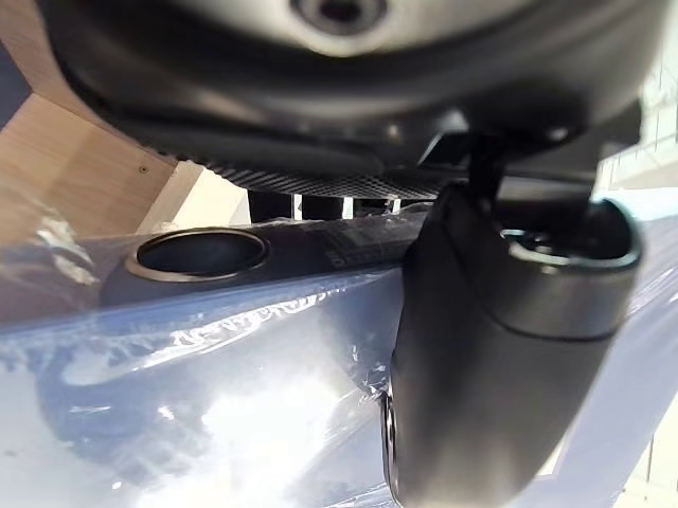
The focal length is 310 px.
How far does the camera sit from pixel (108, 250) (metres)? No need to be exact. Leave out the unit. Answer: 0.07
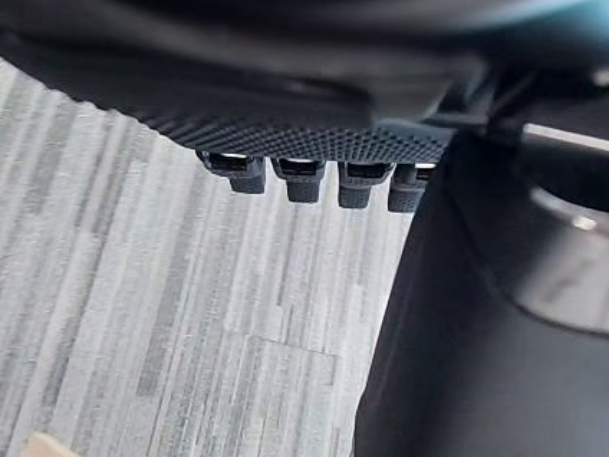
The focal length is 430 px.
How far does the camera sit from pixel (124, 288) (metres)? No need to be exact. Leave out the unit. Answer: 0.68
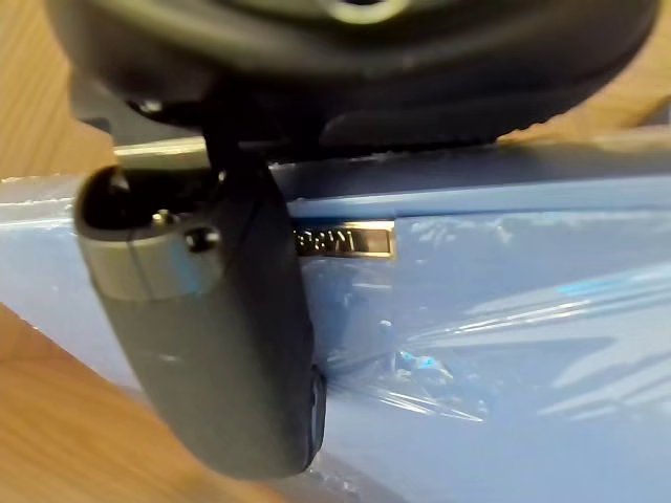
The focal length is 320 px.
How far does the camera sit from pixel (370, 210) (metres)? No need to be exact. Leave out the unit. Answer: 0.07
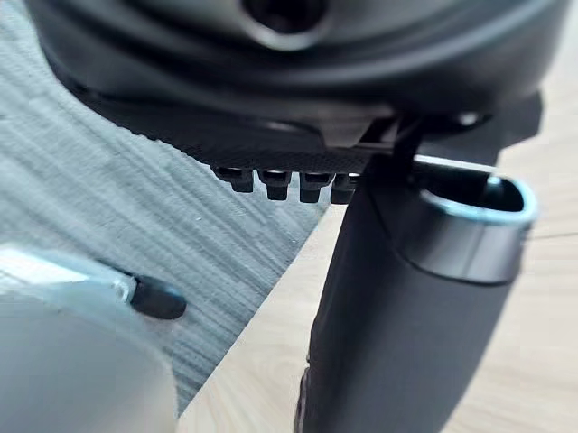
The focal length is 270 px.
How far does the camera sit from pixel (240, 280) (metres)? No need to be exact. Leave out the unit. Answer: 0.64
